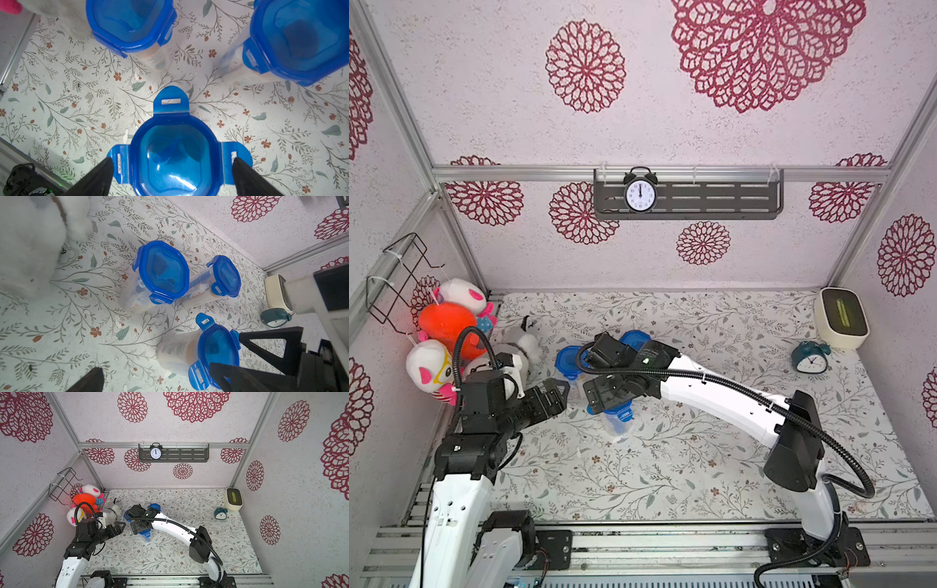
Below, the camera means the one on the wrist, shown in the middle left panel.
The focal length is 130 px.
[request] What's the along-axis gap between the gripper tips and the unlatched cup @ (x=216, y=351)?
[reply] 3.1 inches in the pointing direction.
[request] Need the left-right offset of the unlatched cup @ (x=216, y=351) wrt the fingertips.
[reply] Close to 2.6 inches right.
